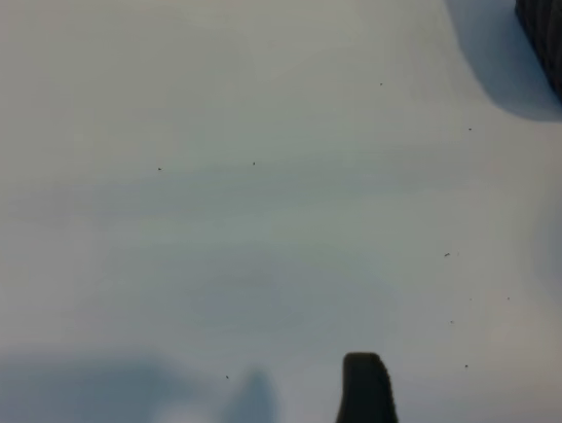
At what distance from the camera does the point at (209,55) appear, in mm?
413 millimeters
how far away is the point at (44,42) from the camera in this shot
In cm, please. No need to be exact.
41 centimeters
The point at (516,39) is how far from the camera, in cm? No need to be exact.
43 centimeters
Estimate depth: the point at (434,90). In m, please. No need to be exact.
0.40 meters
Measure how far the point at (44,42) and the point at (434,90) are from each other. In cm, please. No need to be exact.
30 centimeters
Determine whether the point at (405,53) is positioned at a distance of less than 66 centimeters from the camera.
yes
